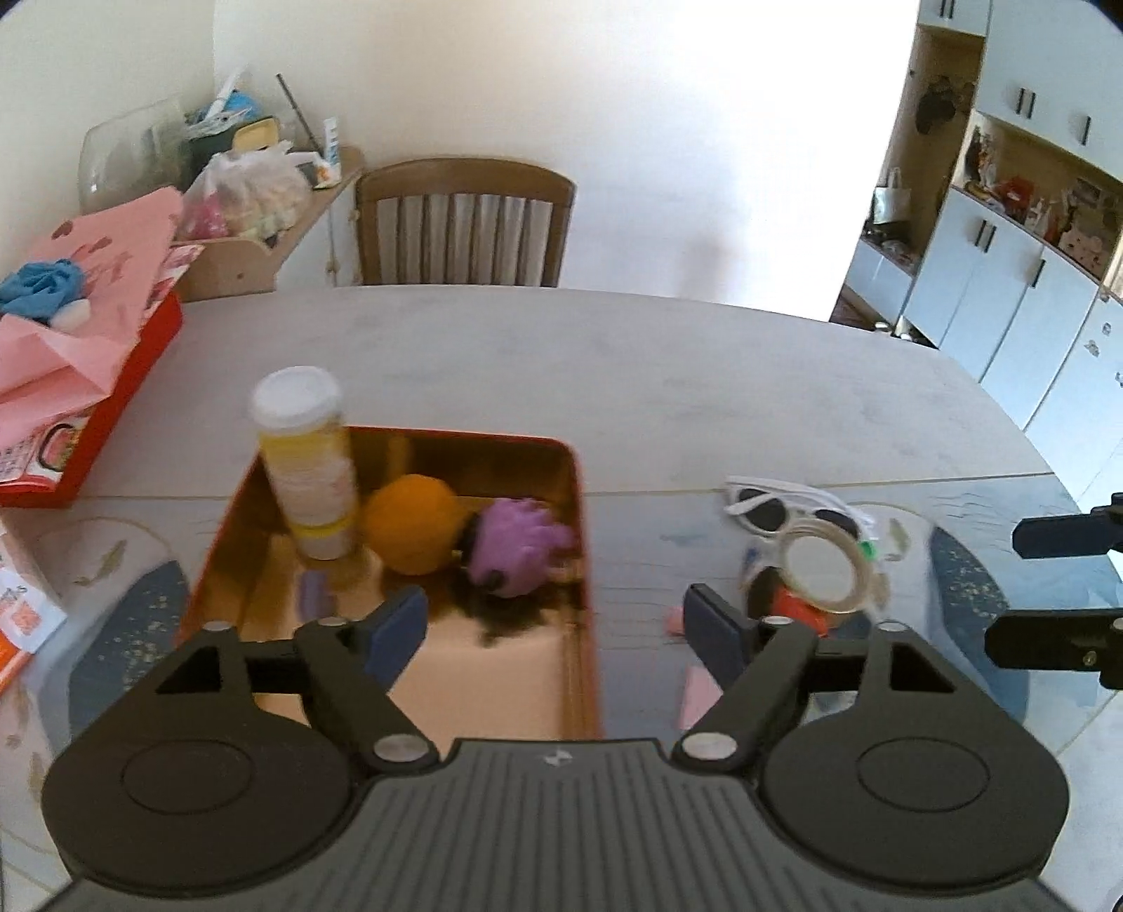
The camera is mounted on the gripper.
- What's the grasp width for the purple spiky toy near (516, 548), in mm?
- 46 mm
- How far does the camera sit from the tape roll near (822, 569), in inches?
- 11.9 in
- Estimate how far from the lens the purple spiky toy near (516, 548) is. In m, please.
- 0.255 m
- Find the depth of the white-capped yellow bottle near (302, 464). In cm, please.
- 22.9 cm
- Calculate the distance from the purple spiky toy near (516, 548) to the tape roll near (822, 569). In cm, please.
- 19.7 cm
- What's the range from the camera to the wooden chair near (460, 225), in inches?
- 40.4 in
